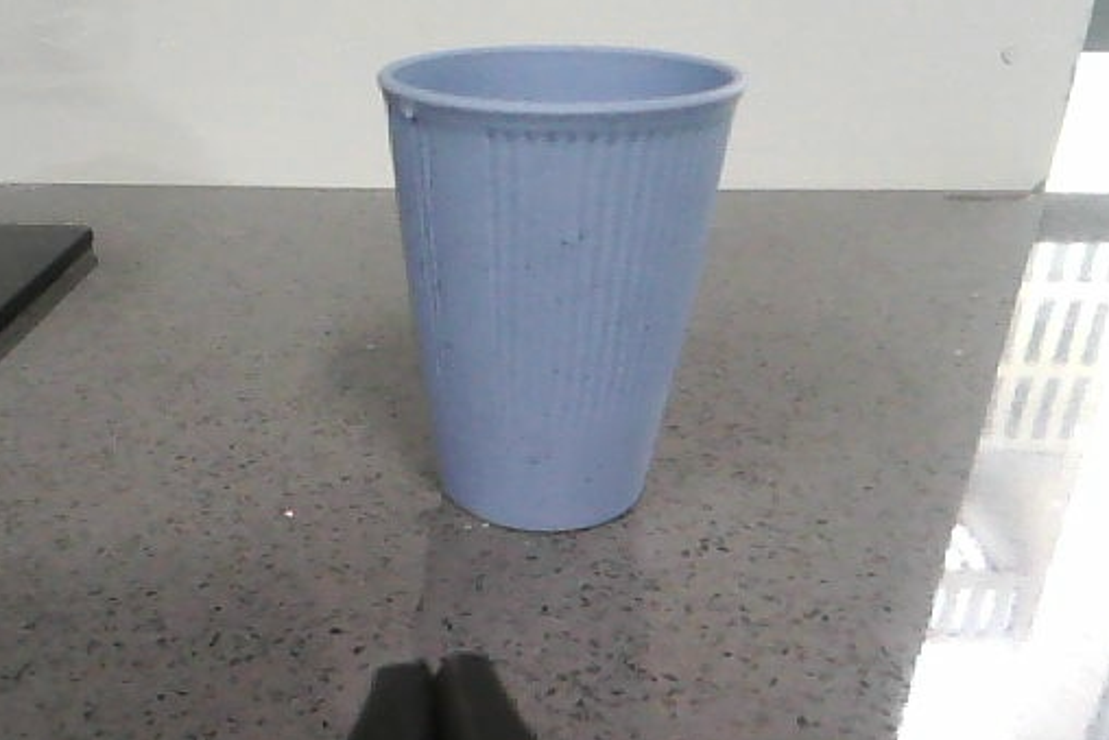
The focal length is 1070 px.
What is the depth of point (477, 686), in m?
0.101
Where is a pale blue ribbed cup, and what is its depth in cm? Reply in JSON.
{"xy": [562, 276], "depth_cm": 23.0}
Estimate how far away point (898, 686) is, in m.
0.223
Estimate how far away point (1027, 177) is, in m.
0.547
